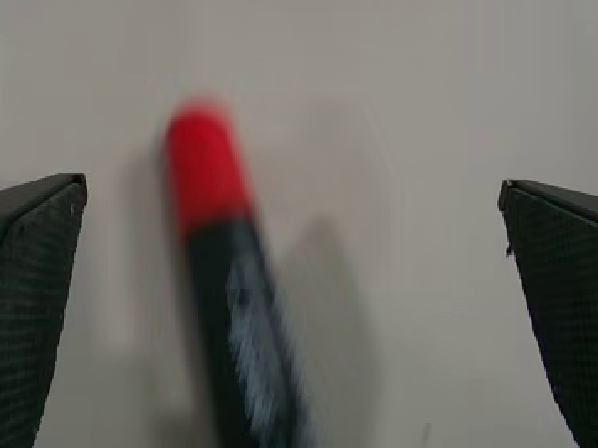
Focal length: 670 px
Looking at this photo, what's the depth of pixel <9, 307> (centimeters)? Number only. 7.0
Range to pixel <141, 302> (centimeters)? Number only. 14.0
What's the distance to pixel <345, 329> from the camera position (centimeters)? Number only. 14.1
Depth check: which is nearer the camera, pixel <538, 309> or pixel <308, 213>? pixel <538, 309>
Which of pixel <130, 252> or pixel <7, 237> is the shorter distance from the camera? pixel <7, 237>
